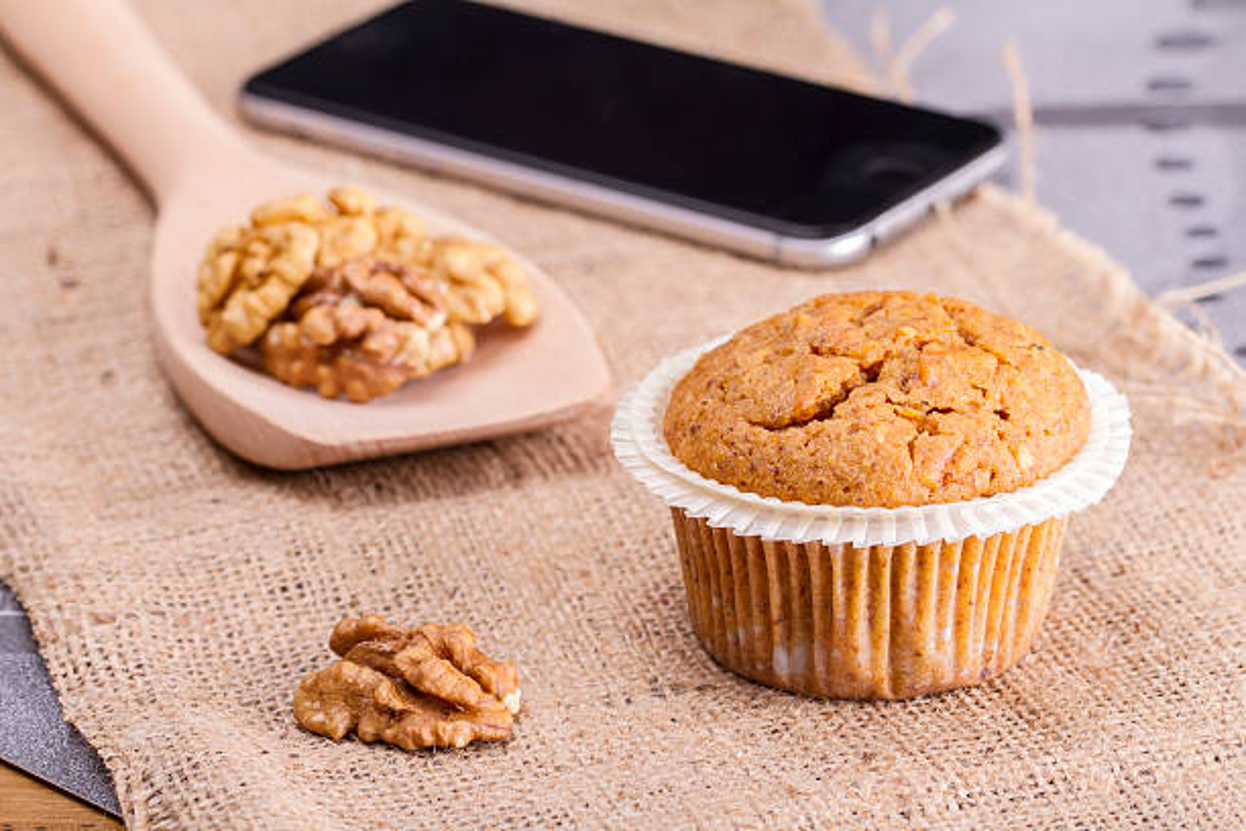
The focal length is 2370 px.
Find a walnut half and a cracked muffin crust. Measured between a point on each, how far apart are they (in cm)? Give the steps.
Walnut half: pixel (410, 687), depth: about 33.2 cm
Cracked muffin crust: pixel (880, 402), depth: about 32.6 cm
Gap in the image plane: about 7.6 cm
Depth gap = 33.2 - 32.6 = 0.6 cm
Total distance = sqrt(gap in the image plane^2 + depth gap^2) = sqrt(7.6^2 + 0.6^2) = 7.6 cm
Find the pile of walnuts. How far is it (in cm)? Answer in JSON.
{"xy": [353, 296], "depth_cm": 39.3}
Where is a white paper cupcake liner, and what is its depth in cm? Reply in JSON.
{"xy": [864, 522], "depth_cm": 31.8}
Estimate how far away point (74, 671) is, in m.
0.341
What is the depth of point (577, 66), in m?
0.502
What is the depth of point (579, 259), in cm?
45.4
